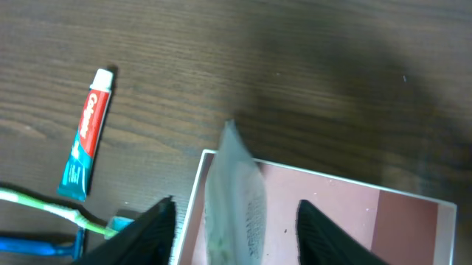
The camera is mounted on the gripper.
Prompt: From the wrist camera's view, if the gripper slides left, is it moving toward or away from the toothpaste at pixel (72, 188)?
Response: toward

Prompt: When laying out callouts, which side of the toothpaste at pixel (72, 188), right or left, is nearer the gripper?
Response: right

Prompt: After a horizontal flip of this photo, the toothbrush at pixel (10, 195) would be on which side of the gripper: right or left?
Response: right

